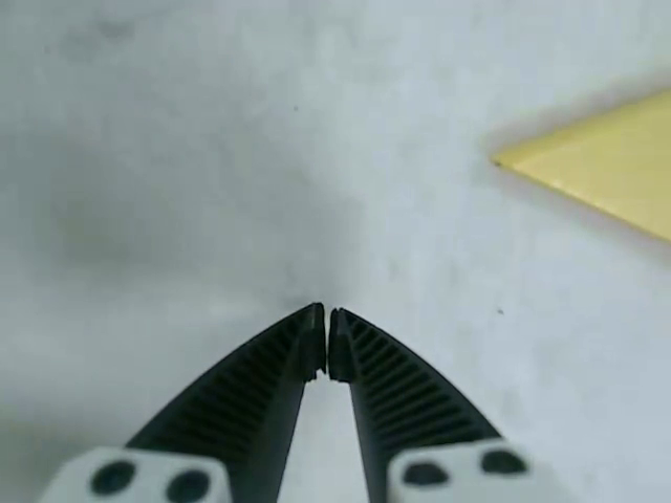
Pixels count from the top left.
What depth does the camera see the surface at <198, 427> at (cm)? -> 8.7
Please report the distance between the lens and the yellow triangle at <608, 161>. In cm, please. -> 10.5
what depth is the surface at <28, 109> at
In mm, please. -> 109
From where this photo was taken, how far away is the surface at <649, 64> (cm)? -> 10.1
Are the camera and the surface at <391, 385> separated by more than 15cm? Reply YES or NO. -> NO
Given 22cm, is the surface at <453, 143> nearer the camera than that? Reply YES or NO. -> YES
